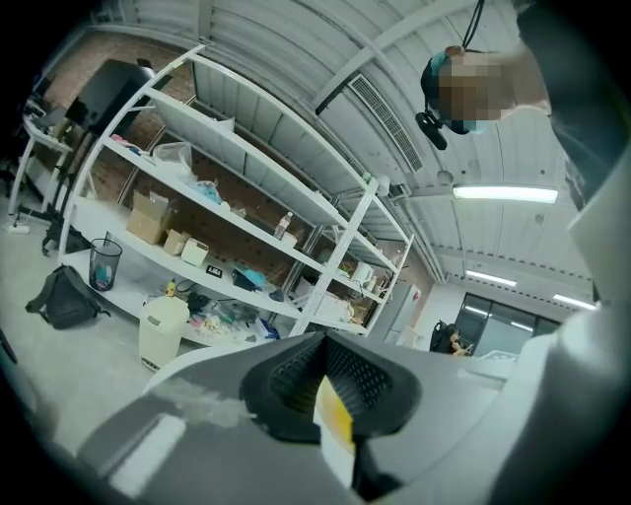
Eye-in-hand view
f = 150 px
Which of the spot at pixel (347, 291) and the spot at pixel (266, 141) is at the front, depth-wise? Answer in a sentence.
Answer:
Measured from the camera, the closer of the spot at pixel (347, 291) and the spot at pixel (266, 141) is the spot at pixel (266, 141).
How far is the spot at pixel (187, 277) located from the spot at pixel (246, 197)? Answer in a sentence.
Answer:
The spot at pixel (187, 277) and the spot at pixel (246, 197) sit about 0.9 metres from each other.
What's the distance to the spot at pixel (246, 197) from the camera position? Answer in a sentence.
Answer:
Seen from the camera, the spot at pixel (246, 197) lies at a depth of 1.3 metres.
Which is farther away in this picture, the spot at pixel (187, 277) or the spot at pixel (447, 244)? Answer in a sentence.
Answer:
Ranking the spot at pixel (187, 277) and the spot at pixel (447, 244) by depth, the farther comes out as the spot at pixel (447, 244).
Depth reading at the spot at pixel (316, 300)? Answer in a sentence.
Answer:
The spot at pixel (316, 300) sits 1.2 metres from the camera.
